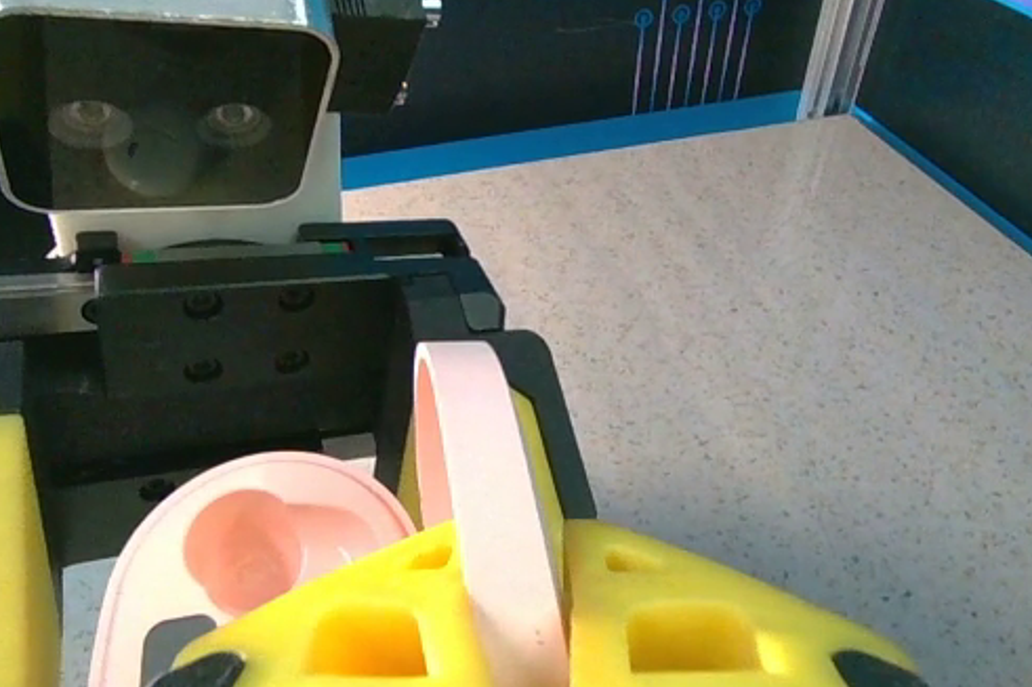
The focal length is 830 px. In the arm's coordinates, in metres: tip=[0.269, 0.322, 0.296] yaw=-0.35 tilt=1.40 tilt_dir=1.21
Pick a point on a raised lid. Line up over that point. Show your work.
Raised lid: pixel (486, 524)
Where the gripper would land: (534, 563)
Offset right in the picture ≈ -0.005 m
Offset up in the picture ≈ -0.007 m, after correcting for the viewing angle (in raw pixels, the point is above the landing spot)
Picture right, in the arm's axes = (cos(yaw), sin(yaw)) = (cos(-0.35), sin(-0.35)) = (0.939, -0.343)
Picture up, in the arm's axes = (-sin(yaw), cos(yaw)) = (0.343, 0.939)
Move = offset right × picture right + offset up × picture up = -0.005 × (0.939, -0.343) + (-0.007) × (0.343, 0.939) = (-0.007, -0.005) m
Target = tip + move = (0.269, 0.322) + (-0.007, -0.005) = (0.262, 0.317) m
Distance to move = √((-0.007)² + (-0.005)²) = 0.009 m
Lined up before the move (within 0.02 m)? 0.009 < 0.02, so yes
